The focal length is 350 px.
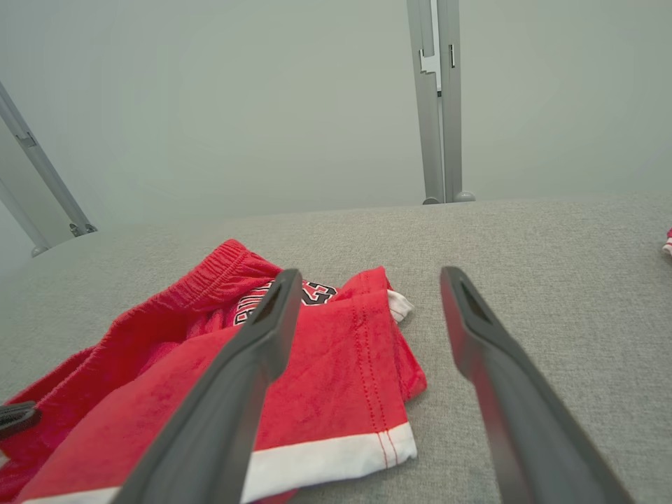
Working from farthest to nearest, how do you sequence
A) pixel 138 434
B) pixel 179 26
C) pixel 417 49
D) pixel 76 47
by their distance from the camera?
pixel 76 47 > pixel 179 26 > pixel 417 49 > pixel 138 434

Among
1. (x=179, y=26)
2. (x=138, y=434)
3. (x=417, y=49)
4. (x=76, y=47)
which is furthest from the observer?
(x=76, y=47)

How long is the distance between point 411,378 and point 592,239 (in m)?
0.21

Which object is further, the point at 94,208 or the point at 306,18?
the point at 94,208

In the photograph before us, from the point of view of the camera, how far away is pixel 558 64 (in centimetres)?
51.1

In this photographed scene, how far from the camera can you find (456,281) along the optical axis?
9.7 centimetres

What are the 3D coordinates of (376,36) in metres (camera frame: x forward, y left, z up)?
(0.563, -0.068, 0.358)

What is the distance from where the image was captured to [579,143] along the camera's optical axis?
560 millimetres

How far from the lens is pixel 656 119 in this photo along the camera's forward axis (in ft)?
1.66

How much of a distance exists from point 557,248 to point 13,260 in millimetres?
1162

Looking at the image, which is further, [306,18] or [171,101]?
[171,101]

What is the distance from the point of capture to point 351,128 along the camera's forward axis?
660 millimetres

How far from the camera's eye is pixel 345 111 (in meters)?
0.65

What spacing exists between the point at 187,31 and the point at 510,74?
58.3 centimetres

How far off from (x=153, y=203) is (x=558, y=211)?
91.5cm

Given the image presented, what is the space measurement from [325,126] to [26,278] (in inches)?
20.61

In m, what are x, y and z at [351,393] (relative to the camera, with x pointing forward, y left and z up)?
(0.170, -0.008, -0.070)

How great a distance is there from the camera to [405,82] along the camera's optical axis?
0.59 metres

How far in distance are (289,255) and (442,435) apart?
0.23m

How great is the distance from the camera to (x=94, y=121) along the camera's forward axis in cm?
82.3

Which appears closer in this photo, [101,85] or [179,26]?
[179,26]

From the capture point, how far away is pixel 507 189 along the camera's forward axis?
2.106 ft

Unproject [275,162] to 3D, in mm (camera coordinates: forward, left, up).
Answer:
(748, 128, 193)
